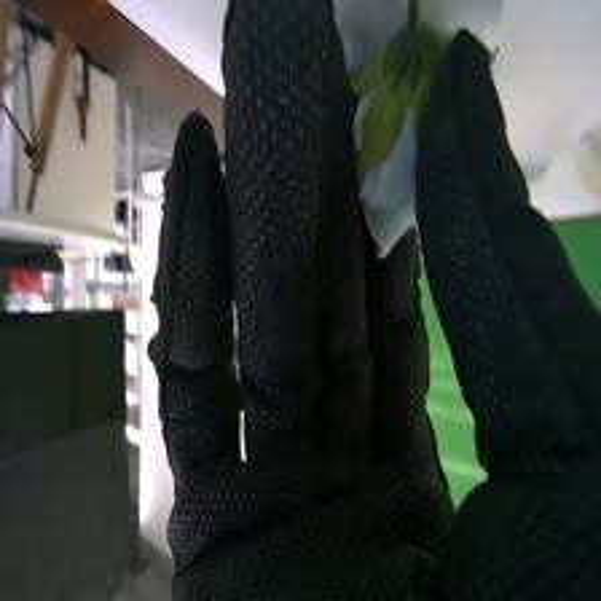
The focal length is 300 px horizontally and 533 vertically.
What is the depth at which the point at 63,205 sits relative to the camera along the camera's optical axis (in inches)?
66.81

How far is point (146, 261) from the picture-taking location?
2.881 m

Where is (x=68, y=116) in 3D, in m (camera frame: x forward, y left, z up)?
(1.716, 1.343, 0.585)

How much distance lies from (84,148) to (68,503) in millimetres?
1594

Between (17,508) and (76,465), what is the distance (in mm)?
95

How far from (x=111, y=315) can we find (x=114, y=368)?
7.2 cm

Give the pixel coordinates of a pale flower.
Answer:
(387, 186)

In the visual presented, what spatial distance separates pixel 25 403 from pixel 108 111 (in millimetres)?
1694

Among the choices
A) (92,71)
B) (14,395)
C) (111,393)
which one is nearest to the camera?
(14,395)

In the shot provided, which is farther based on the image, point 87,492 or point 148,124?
point 148,124

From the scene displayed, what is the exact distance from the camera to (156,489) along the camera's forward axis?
3.161 metres

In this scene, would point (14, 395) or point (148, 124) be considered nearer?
point (14, 395)

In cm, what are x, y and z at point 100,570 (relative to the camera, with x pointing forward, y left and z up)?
(68.2, 46.1, -34.7)

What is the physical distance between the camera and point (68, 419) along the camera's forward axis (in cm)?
64.3

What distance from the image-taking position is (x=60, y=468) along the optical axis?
630 millimetres

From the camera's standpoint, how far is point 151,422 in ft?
10.513

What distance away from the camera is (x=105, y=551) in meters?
0.692

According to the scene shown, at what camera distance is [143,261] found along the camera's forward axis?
2879 millimetres
